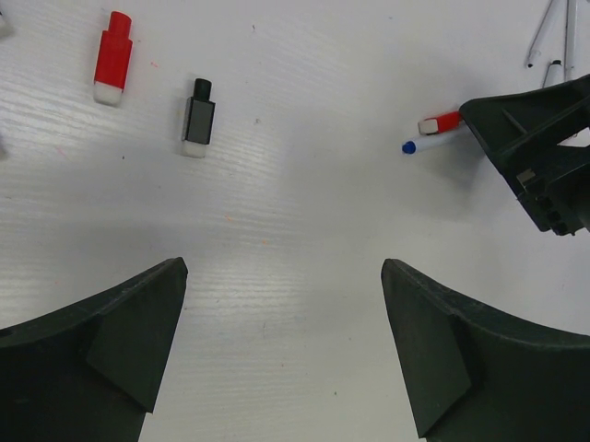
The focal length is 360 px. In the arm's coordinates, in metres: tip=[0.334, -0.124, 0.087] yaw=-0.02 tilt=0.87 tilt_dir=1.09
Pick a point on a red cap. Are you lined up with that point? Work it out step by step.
Red cap: pixel (115, 43)
Spot straight below the gripper: (227, 238)
Error right in the image: about -0.055 m
Error up in the image: about 0.098 m
Image right, in the arm's axes = (cos(yaw), sin(yaw)) = (cos(-0.02), sin(-0.02)) = (1.000, -0.020)
Image up, in the arm's axes = (-sin(yaw), cos(yaw)) = (0.020, 1.000)
Move = error right * image right + error up * image up = -0.055 * (1.000, -0.020) + 0.098 * (0.020, 1.000) = (-0.053, 0.099) m
Target = tip + move = (0.334, -0.124) + (-0.053, 0.099) = (0.281, -0.025) m
Length of the move = sqrt((-0.053)^2 + 0.099^2) = 0.112 m
Lined up (within 0.02 m)? 0.112 >= 0.02, so no
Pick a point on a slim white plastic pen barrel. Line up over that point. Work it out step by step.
Slim white plastic pen barrel: pixel (417, 145)
Spot straight below the gripper: (227, 238)
Error right in the image: about 0.149 m
Error up in the image: about 0.060 m
Image right, in the arm's axes = (cos(yaw), sin(yaw)) = (cos(-0.02), sin(-0.02)) = (1.000, -0.020)
Image up, in the arm's axes = (-sin(yaw), cos(yaw)) = (0.020, 1.000)
Move = error right * image right + error up * image up = 0.149 * (1.000, -0.020) + 0.060 * (0.020, 1.000) = (0.150, 0.057) m
Target = tip + move = (0.334, -0.124) + (0.150, 0.057) = (0.484, -0.067) m
Length of the move = sqrt(0.150^2 + 0.057^2) = 0.160 m
Already lined up (within 0.02 m)? 0.160 >= 0.02, so no
